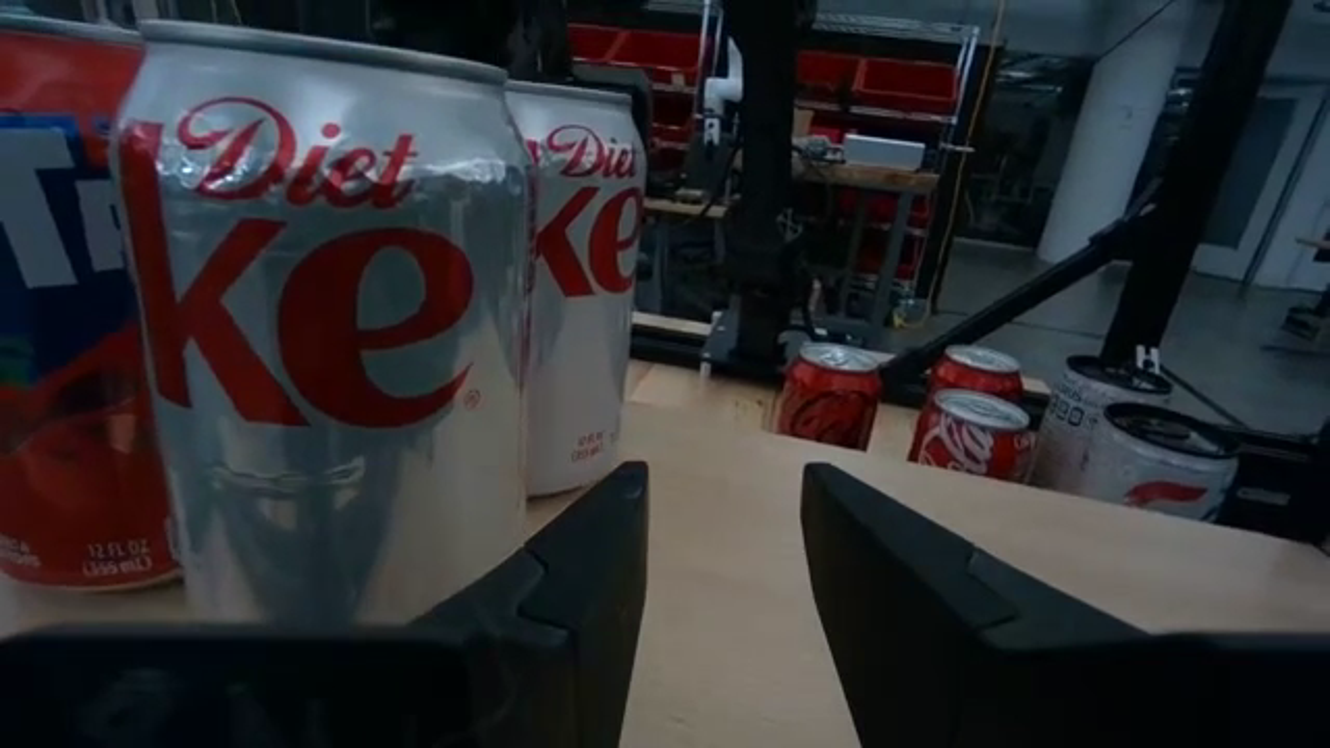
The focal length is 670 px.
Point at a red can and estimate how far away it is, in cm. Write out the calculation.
Position in the image: (834, 383)
Endpoints: (786, 384), (875, 403)
Size in pixels = √((875 − 786)² + (403 − 384)²) = 91 px
Real size ≈ 5.9 cm
Depth = focal length × real size / size in pixels = 670 × 5.9 / 91 = 43.4 cm
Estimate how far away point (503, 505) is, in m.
0.135
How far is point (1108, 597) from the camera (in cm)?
20.7
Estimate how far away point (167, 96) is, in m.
0.091
